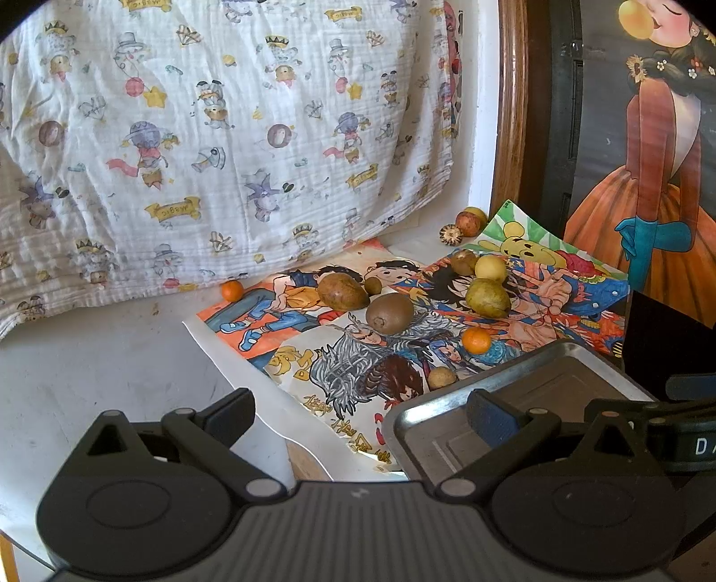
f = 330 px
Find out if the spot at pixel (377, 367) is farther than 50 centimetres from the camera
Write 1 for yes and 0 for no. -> 0
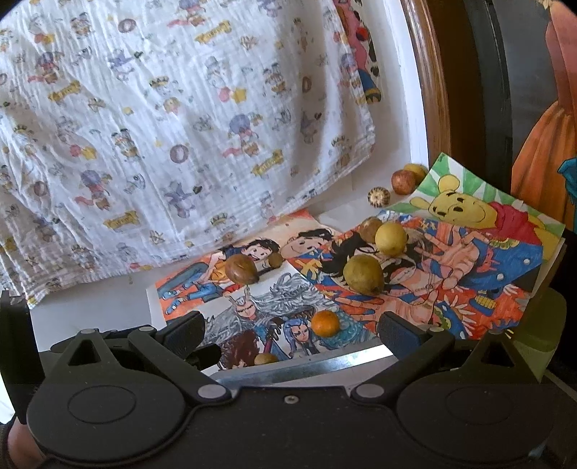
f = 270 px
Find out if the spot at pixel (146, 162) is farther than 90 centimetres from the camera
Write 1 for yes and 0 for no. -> 0
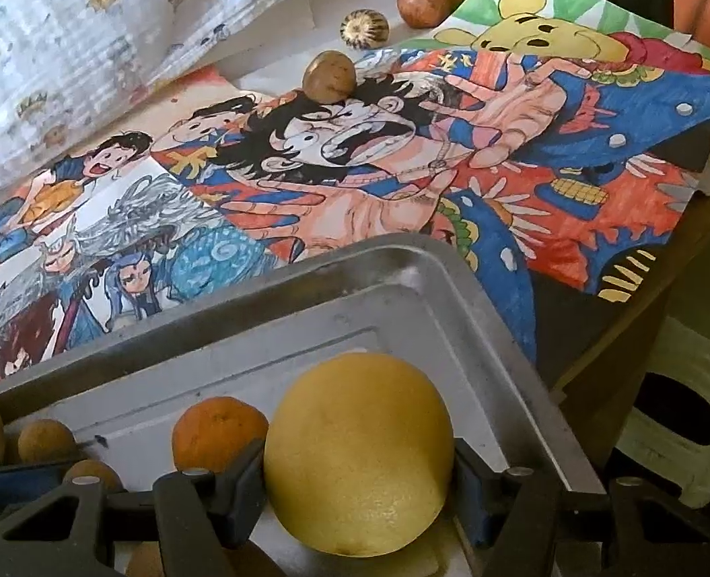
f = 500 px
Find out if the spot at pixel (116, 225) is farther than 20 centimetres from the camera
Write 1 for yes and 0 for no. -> 1
